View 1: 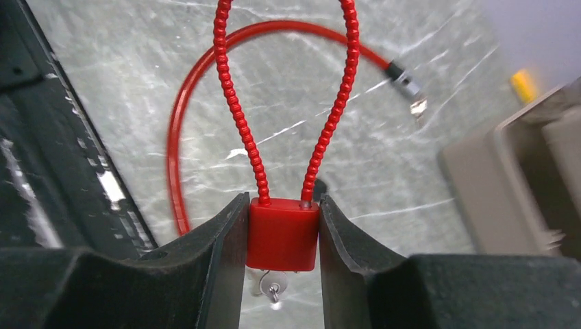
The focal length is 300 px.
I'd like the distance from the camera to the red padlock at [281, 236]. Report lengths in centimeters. 13.4
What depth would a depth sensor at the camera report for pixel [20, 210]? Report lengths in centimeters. 25.3
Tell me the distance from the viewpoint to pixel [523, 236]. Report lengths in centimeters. 38.6
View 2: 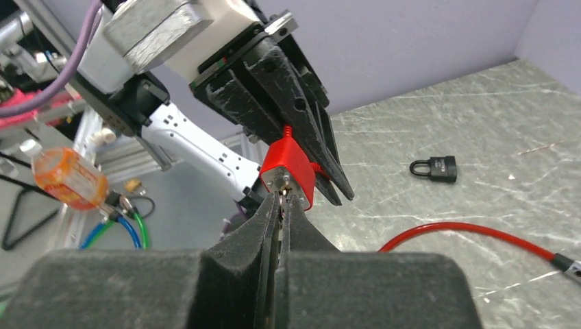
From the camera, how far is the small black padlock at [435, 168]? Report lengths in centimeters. 60.7
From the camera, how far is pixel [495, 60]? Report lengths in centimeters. 82.6
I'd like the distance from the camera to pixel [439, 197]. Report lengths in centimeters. 59.1
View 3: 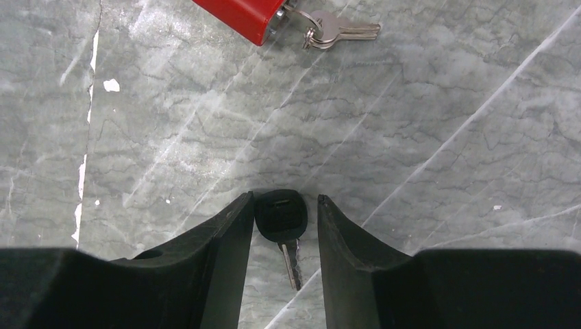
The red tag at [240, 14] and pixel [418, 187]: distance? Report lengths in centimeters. 11.7
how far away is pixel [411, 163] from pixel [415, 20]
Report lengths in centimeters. 6.6
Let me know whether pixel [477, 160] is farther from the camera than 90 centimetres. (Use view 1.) no
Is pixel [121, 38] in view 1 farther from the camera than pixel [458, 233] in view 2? no
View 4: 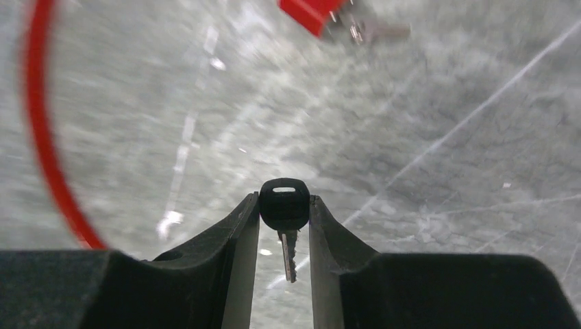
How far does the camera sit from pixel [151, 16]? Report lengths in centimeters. 20.1
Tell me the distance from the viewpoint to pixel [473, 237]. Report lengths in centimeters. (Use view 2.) 52.8
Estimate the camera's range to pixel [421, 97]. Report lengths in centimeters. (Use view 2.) 77.8
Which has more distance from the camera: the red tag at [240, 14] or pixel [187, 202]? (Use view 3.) pixel [187, 202]
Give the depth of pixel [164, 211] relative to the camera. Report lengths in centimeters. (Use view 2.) 69.6
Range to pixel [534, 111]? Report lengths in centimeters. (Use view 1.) 41.5
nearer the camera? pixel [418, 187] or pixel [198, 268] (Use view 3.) pixel [198, 268]
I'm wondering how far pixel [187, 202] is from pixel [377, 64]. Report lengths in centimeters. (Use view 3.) 11.5
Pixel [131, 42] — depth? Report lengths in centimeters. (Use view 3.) 12.9
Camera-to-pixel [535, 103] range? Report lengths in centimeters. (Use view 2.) 69.3
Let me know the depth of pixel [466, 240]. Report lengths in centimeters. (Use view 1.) 46.6
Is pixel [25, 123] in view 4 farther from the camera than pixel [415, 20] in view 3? yes
